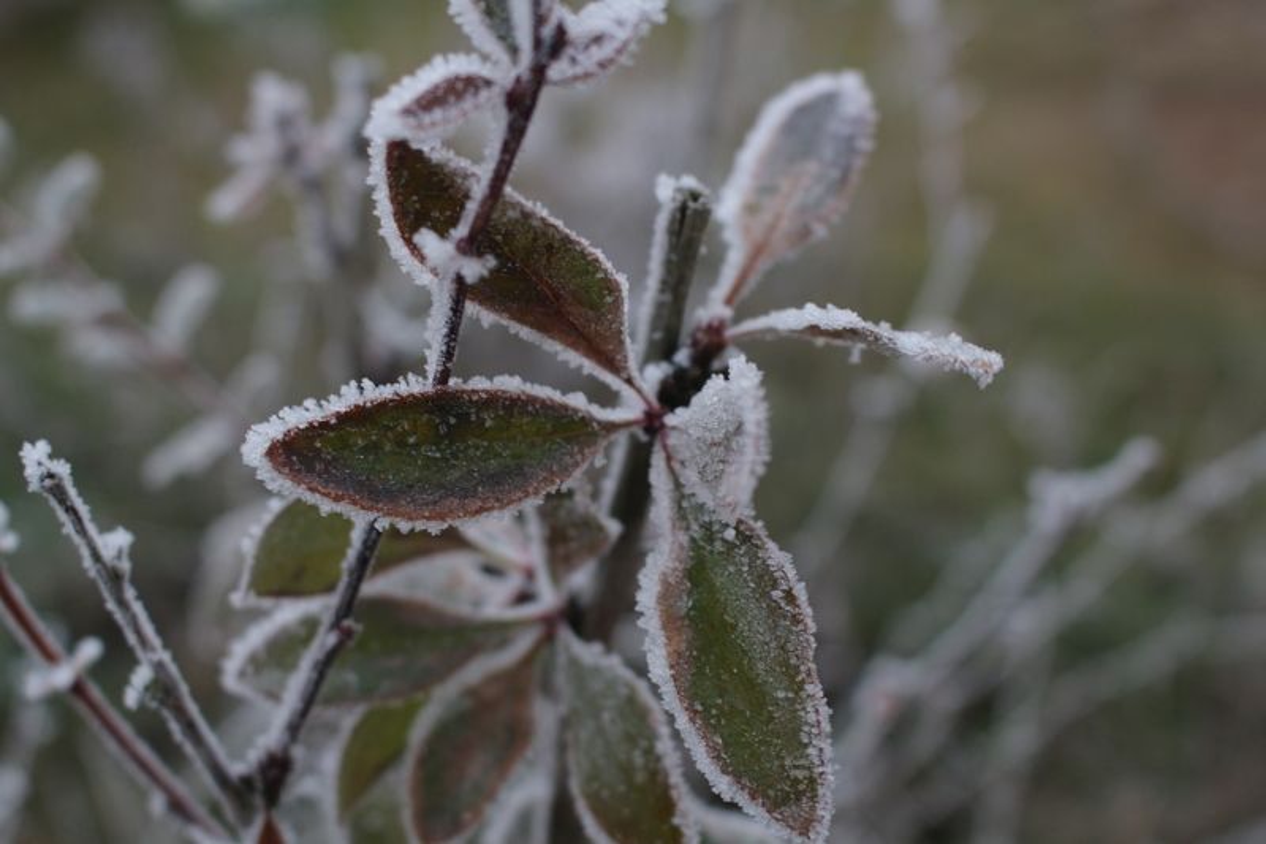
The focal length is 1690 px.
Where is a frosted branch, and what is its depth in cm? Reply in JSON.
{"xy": [133, 621], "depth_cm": 13.7}
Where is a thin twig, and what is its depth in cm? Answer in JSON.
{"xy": [654, 349], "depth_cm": 14.7}
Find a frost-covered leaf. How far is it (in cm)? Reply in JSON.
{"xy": [429, 450], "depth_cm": 12.5}
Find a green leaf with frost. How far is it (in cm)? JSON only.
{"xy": [523, 258], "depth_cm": 13.0}
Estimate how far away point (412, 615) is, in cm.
15.8
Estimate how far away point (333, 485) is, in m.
0.121
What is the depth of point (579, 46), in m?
0.115
